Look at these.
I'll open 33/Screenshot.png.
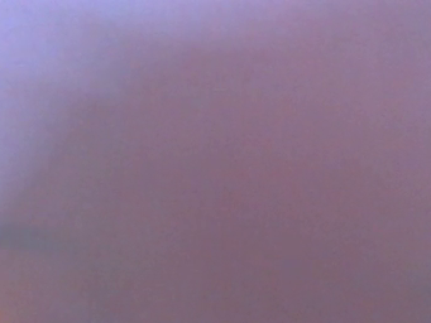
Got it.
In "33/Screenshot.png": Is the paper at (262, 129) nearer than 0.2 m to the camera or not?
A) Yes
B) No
A

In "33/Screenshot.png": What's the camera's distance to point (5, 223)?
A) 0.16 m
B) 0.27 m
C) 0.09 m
C

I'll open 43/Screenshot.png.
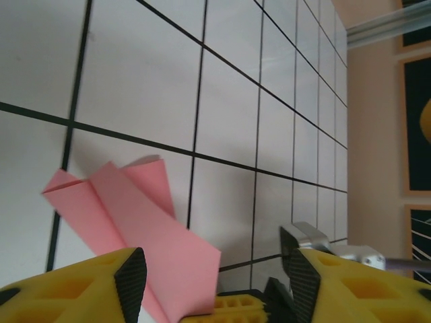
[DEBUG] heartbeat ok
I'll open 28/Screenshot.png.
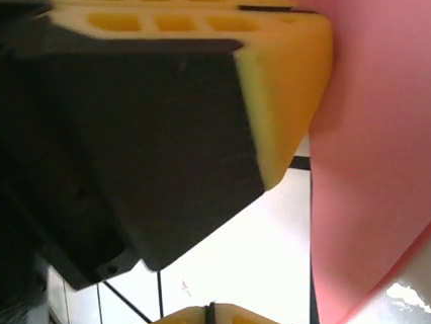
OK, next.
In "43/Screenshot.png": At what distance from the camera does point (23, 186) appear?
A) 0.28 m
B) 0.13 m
B

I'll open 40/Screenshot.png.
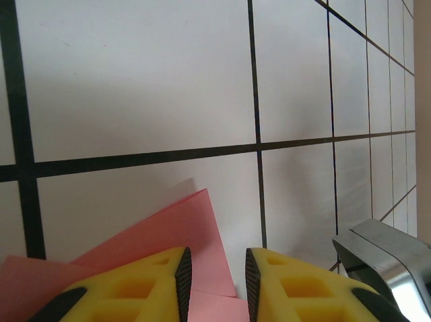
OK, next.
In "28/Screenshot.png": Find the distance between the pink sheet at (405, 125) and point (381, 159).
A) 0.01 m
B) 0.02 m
A

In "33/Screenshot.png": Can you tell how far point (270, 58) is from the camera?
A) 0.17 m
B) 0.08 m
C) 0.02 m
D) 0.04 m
B

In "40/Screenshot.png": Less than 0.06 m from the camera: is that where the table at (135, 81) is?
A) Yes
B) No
B

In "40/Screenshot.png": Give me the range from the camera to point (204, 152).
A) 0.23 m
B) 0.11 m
B

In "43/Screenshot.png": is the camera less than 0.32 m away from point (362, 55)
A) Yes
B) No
B

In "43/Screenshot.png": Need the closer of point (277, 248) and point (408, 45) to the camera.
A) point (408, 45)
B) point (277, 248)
B

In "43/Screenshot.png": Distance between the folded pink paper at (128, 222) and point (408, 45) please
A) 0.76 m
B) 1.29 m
A

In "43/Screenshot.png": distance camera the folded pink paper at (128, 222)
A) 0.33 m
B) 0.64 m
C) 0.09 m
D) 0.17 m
D

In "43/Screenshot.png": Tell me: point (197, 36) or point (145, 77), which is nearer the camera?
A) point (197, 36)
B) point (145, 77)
B

